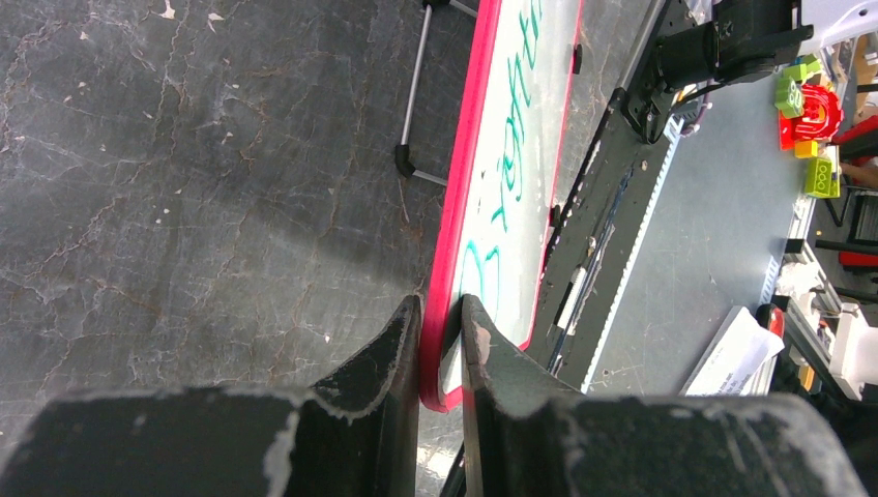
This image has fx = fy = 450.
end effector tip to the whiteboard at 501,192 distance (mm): 54
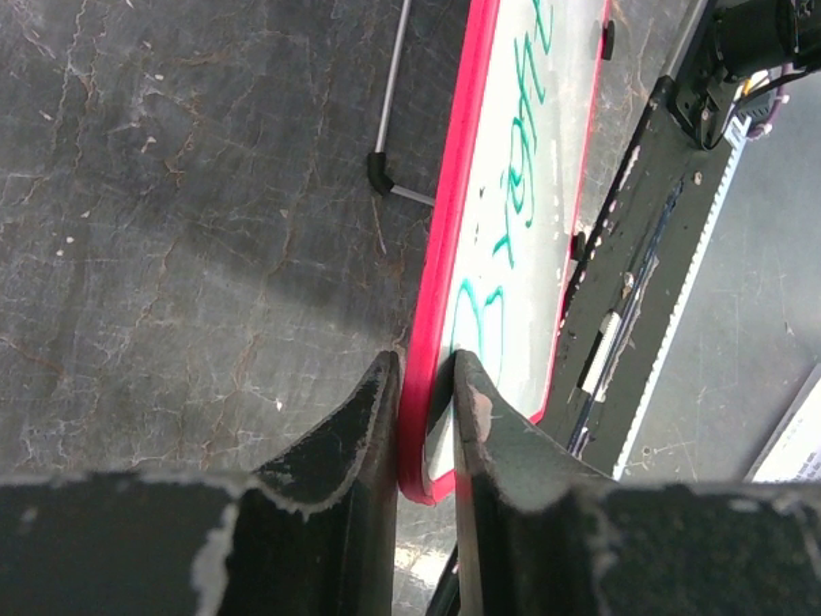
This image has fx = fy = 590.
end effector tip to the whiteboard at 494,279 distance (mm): 38
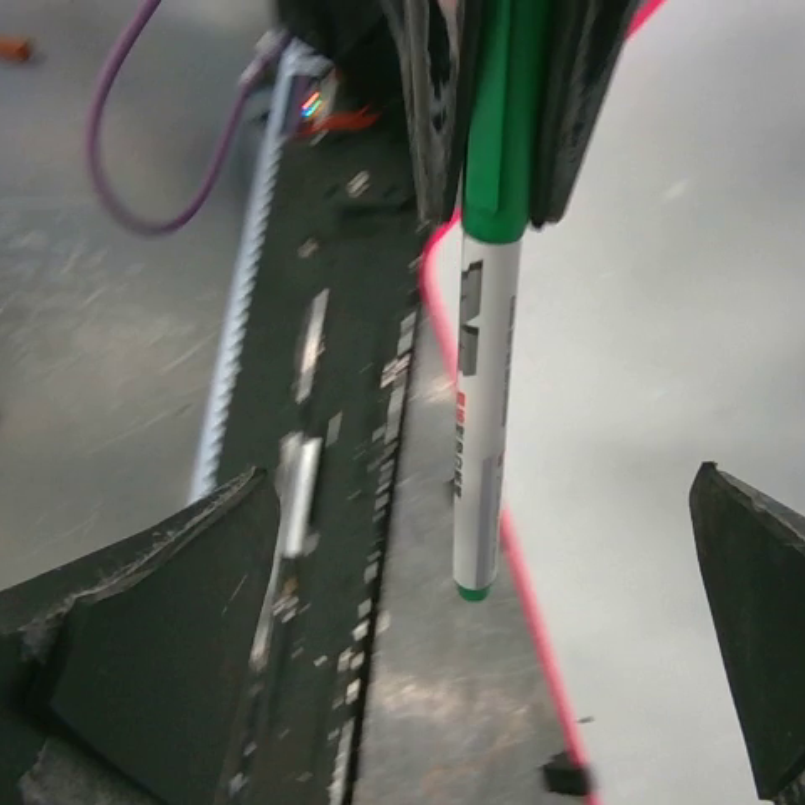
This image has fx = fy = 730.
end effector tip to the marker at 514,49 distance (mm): 83
